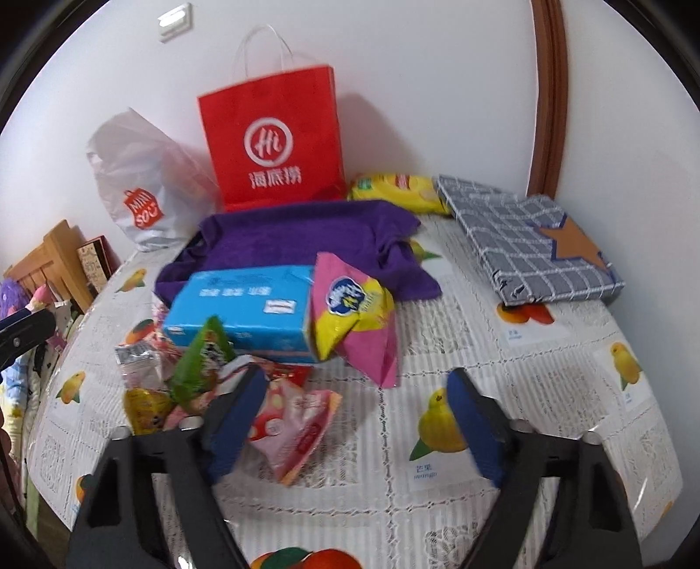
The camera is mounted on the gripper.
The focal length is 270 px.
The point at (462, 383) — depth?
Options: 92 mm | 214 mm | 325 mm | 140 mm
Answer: 92 mm
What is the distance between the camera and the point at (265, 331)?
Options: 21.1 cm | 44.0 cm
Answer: 21.1 cm
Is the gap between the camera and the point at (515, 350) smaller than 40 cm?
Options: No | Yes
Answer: Yes
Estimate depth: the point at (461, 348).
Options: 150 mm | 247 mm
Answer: 247 mm
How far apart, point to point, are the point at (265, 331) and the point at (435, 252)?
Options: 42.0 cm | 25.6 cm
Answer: 25.6 cm
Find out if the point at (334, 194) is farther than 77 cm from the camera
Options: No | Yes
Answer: No
